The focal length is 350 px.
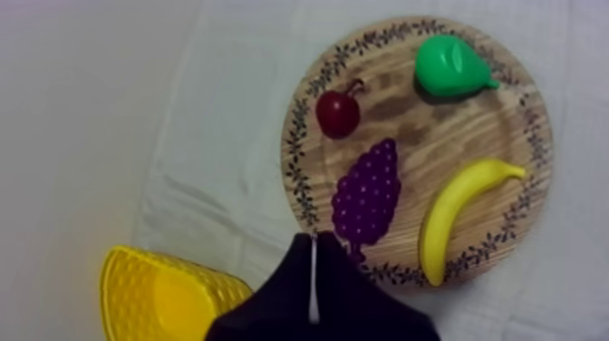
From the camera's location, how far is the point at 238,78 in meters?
0.497

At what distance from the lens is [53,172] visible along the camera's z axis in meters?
0.404

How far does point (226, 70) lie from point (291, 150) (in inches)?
6.87

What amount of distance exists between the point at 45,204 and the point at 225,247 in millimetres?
280

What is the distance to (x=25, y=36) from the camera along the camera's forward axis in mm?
310

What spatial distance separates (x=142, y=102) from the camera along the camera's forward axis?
0.511 m

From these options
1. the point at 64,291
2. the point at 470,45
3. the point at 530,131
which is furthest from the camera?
the point at 64,291

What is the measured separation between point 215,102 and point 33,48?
0.284 metres

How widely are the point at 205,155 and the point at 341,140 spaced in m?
0.211

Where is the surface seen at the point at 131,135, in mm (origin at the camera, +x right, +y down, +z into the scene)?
(-276, -61, 512)

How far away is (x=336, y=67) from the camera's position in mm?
427

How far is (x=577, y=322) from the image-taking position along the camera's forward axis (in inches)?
11.53

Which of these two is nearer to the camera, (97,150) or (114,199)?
(97,150)

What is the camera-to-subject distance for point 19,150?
0.349 meters

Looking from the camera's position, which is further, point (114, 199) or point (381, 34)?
point (114, 199)

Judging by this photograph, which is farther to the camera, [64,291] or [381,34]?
[64,291]

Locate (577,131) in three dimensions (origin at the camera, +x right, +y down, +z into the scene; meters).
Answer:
(0.316, -0.049, 0.312)

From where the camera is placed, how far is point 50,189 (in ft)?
1.327

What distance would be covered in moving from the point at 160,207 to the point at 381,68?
400 mm

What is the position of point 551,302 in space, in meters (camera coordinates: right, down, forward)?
(0.286, 0.150, 0.311)

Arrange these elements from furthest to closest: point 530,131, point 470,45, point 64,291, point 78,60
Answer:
point 64,291 > point 78,60 > point 470,45 > point 530,131

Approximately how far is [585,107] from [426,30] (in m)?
0.220

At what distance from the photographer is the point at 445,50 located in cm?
32.2
